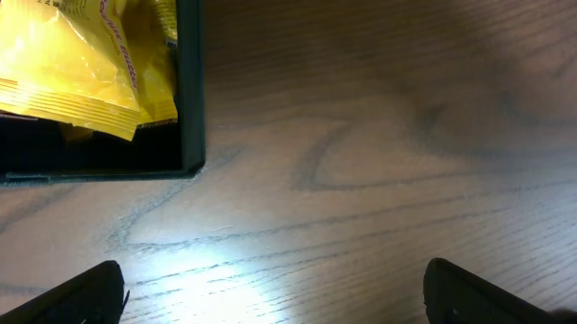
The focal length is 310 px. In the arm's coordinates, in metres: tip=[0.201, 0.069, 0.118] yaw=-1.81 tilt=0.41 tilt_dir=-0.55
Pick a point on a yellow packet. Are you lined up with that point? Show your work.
Yellow packet: at (52, 71)
Where the gripper would land: (245, 210)
Error right in the picture ~ -0.077 m
Error up in the picture ~ 0.070 m
Picture right, in the arm's axes = (cos(yaw), sin(yaw)) = (cos(-1.81), sin(-1.81)) = (-0.237, -0.972)
Picture up, in the arm's axes = (-sin(yaw), cos(yaw)) = (0.972, -0.237)
Move = error right * picture right + error up * picture up = -0.077 * (-0.237, -0.972) + 0.070 * (0.972, -0.237) = (0.086, 0.058) m
New position = tip + move = (0.201, 0.069) + (0.086, 0.058) = (0.287, 0.127) m
Distance to move = sqrt(0.086**2 + 0.058**2) = 0.104 m
Lined up (within 0.02 m)? 0.104 >= 0.02, so no
